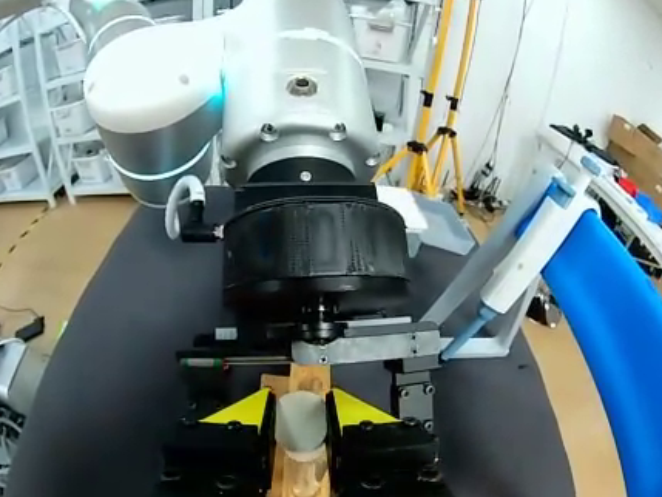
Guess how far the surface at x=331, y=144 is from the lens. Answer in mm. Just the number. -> 164
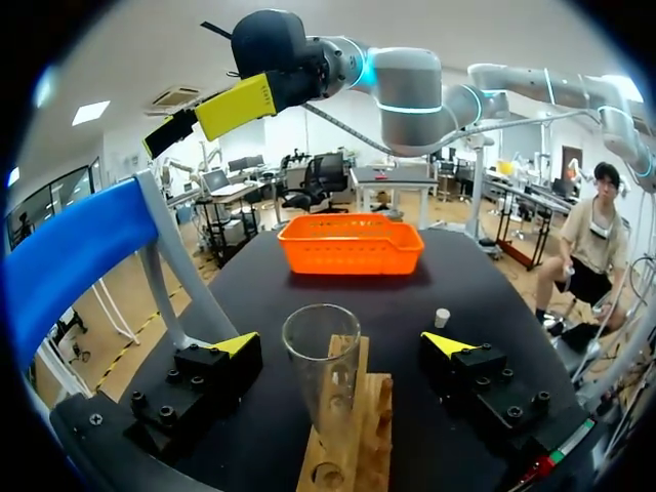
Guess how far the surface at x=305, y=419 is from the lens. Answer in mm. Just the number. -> 192
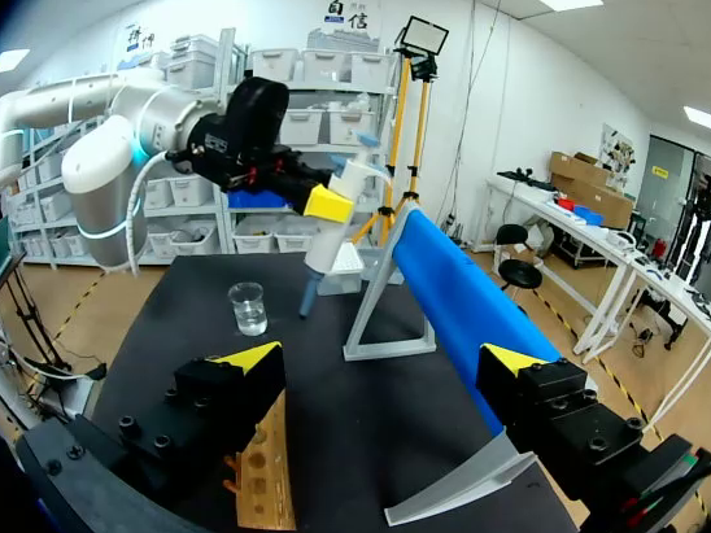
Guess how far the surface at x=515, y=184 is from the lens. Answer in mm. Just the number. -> 1867
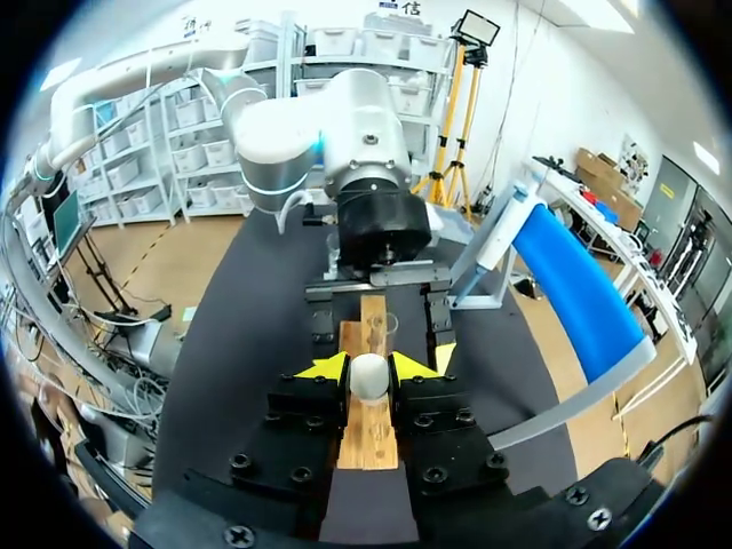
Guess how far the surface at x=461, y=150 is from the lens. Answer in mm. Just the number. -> 1720
